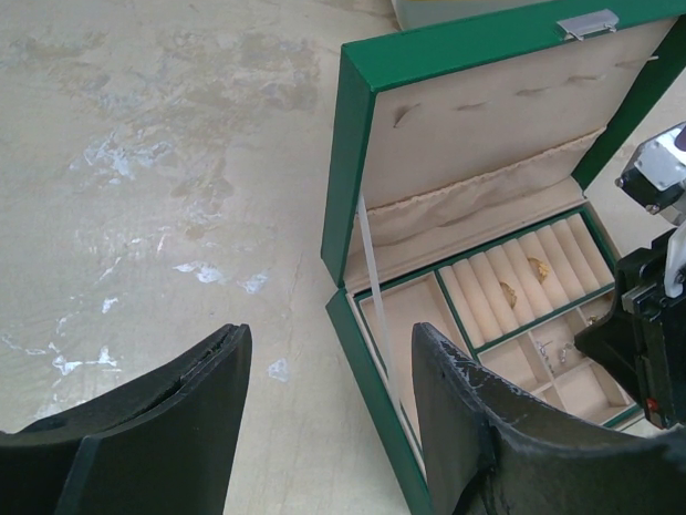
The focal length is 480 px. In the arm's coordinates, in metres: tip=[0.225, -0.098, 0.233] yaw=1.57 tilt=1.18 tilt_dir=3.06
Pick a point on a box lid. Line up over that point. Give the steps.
Box lid: at (479, 94)
Where the gripper would land: (283, 386)
Gap right in the image ≈ 0.083 m
Gap up in the image ≈ 0.136 m
Image right, in the arm's axes = (cos(yaw), sin(yaw)) = (cos(1.57), sin(1.57)) = (0.001, 1.000)
Image up, in the arm's axes = (-sin(yaw), cos(yaw)) = (-1.000, 0.001)
Move = gap right × image right + gap up × image up = 0.083 × (0.001, 1.000) + 0.136 × (-1.000, 0.001) = (-0.136, 0.083) m
New position = tip + move = (0.225, -0.098) + (-0.136, 0.083) = (0.089, -0.015) m
Length of the move = √((-0.136)² + 0.083²) = 0.159 m
Lined up before the move (within 0.02 m)? 0.159 ≥ 0.02, so no
